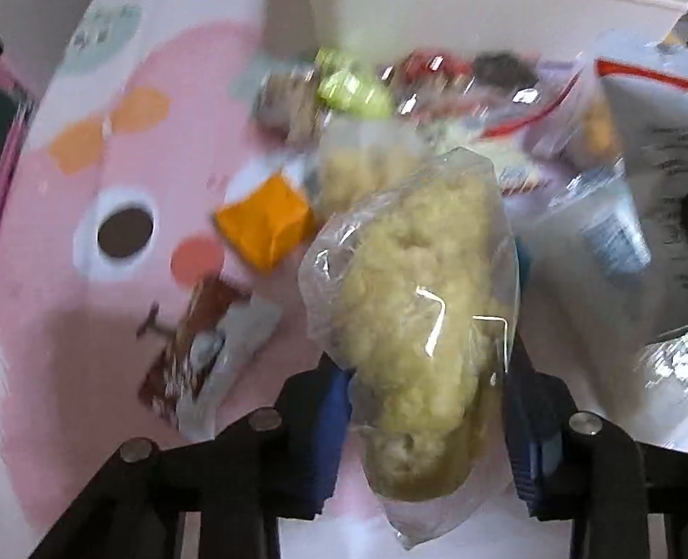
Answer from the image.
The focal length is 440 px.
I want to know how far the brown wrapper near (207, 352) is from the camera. 0.205 m.
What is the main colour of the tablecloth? Light pink
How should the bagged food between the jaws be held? Grip it gently around the middle so the soft food isn't crushed and the thin plastic doesn't tear.
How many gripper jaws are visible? There are two gripper jaws.
